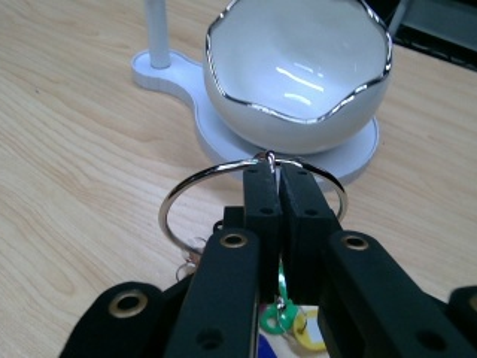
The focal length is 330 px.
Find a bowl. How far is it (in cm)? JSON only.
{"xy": [298, 60], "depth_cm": 28.6}
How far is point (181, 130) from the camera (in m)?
0.29
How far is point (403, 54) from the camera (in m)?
0.42
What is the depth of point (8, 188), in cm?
23.6
